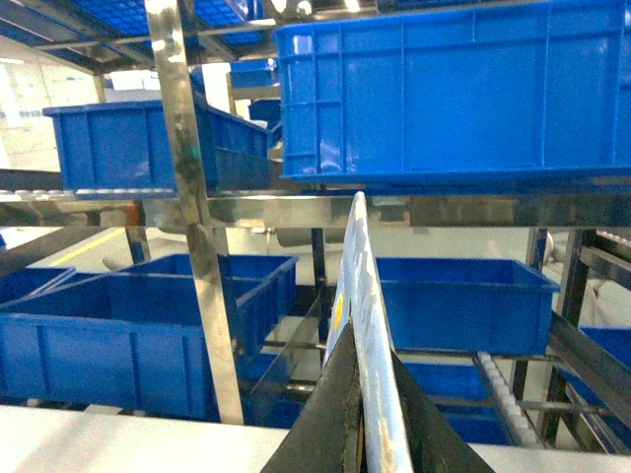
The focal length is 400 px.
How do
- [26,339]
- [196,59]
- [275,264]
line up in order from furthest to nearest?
[275,264] → [26,339] → [196,59]

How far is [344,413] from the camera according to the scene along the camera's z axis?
6.9 cm

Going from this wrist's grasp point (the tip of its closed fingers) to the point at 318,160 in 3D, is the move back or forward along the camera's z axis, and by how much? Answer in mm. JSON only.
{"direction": "forward", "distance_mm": 333}

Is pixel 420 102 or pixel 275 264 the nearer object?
pixel 420 102

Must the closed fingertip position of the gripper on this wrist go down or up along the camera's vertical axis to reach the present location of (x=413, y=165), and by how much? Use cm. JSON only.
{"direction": "up", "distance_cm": 10.7}

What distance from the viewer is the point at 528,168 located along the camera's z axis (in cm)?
39.0

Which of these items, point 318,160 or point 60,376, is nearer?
point 318,160

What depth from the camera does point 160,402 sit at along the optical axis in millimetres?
684

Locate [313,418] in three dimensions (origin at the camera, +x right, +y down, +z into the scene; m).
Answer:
(-0.002, 0.030, 0.067)

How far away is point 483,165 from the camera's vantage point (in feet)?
1.345

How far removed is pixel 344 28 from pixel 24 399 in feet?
2.881

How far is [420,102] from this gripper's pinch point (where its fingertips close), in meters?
0.367

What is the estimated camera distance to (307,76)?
1.389 ft

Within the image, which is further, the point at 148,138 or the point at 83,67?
the point at 83,67

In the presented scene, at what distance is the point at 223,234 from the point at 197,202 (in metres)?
0.059

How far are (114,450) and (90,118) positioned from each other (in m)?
0.627

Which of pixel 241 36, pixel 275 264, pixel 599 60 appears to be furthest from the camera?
pixel 275 264

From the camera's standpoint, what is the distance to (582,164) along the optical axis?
394 millimetres

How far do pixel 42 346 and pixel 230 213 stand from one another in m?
0.515

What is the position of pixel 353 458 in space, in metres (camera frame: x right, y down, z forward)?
(0.006, 0.040, 0.073)

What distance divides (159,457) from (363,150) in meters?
0.499

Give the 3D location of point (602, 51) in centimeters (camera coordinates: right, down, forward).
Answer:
(26.9, -18.5, 37.8)

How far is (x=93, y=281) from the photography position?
100.0cm

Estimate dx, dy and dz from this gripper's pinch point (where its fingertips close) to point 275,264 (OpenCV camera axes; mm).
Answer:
(-158, 43, 1138)

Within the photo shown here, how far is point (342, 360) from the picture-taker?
7.8cm

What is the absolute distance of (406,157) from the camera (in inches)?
16.66

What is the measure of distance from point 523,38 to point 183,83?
35.2cm
